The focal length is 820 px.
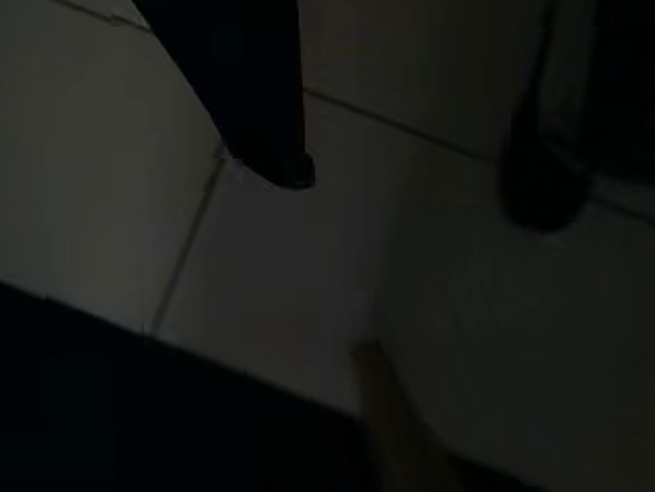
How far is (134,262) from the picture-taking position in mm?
716

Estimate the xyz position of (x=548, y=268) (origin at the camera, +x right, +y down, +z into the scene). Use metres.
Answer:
(0.187, 0.019, 0.665)

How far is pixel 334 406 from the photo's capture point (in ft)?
2.25

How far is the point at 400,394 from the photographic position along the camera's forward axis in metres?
0.55

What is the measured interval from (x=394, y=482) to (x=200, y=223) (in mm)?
353

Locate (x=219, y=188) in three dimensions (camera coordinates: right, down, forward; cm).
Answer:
(-9.1, -5.0, 70.8)

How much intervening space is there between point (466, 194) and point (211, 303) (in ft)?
0.78

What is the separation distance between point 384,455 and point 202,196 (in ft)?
1.08

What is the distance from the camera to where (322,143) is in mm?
696

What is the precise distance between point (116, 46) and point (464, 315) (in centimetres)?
38.6

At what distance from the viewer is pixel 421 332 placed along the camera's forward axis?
678 mm

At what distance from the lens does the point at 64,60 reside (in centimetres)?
73.4

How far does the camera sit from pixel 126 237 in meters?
0.72

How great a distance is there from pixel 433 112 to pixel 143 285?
0.959 ft

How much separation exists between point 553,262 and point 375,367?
0.18m

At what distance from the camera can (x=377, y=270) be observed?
0.69 m

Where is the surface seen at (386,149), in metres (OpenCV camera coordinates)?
(0.052, -0.082, 0.688)

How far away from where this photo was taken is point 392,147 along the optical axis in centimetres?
68.7
